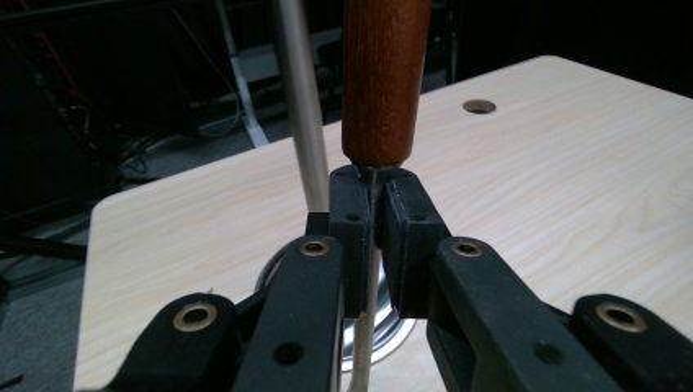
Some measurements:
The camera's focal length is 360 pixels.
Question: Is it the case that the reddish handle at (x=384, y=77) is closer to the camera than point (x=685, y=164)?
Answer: yep

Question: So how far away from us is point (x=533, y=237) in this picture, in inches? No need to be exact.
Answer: 14 inches

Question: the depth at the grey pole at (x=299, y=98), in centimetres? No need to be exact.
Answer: 19 centimetres

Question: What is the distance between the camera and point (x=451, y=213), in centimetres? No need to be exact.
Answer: 38 centimetres

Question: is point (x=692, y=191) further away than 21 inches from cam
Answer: nope

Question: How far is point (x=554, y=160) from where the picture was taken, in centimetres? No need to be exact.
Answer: 43 centimetres

